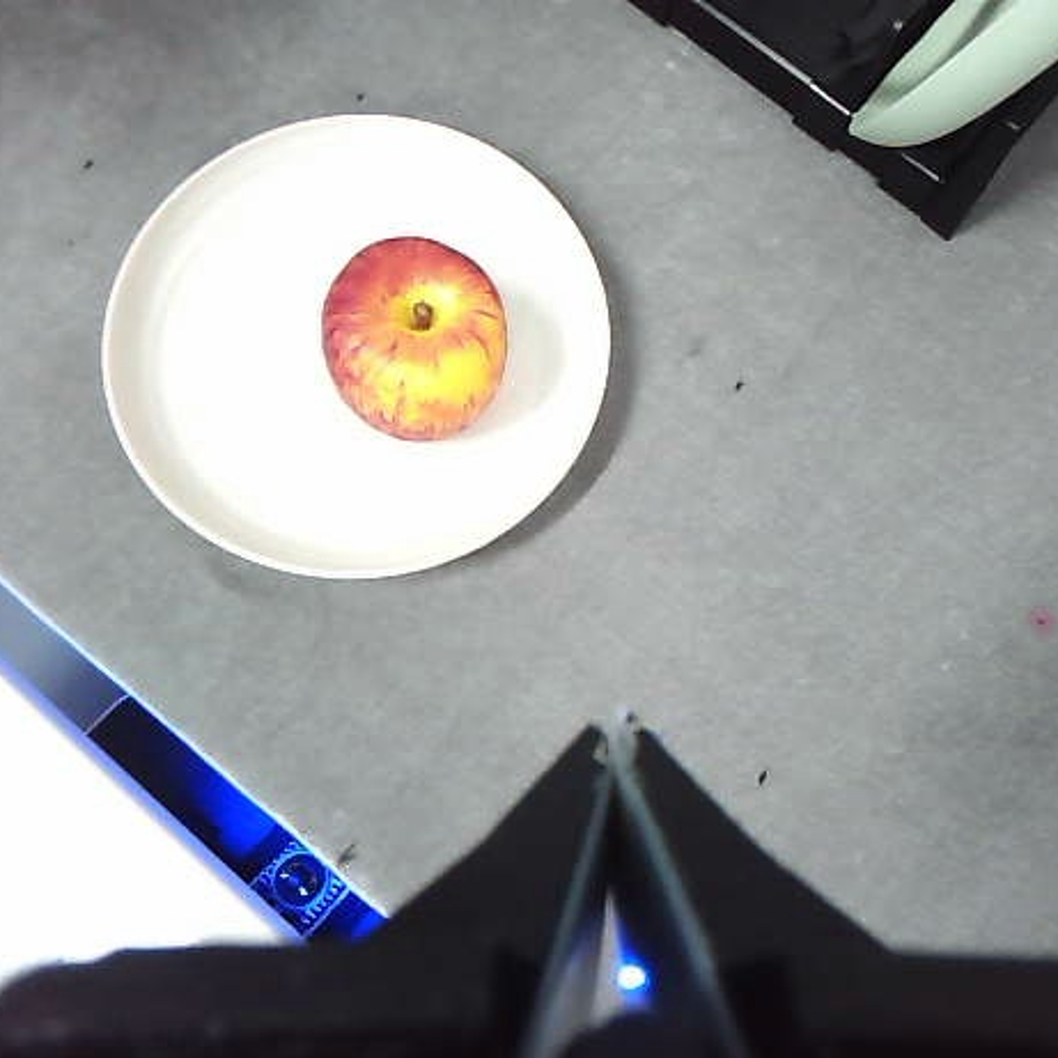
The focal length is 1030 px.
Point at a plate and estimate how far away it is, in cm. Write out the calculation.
Pixel: (237, 434)
Endpoints: (104, 346), (609, 346)
Span in the image = 609 − 104 = 505 px
Actual span ≈ 20.1 cm
Distance = focal length × actual span ÷ span in the image = 1030 × 20.1 ÷ 505 = 41.0 cm
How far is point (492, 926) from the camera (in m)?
0.081
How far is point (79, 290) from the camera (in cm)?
44.2
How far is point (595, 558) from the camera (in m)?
0.426
